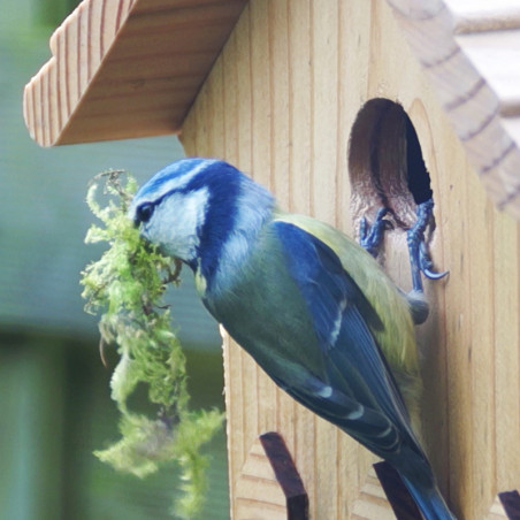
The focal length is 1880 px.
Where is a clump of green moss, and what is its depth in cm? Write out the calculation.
Position in the image: (143, 346)
Edge pixels: (101, 174), (184, 515)
Size in pixels = √((184 − 101)² + (515 − 174)²) = 351 px
Real size ≈ 8.1 cm
Distance = focal length × real size ÷ size in pixels = 1880 × 8.1 ÷ 351 = 43.4 cm
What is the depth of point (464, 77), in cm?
32.7
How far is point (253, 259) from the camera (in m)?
0.420
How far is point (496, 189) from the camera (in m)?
0.320
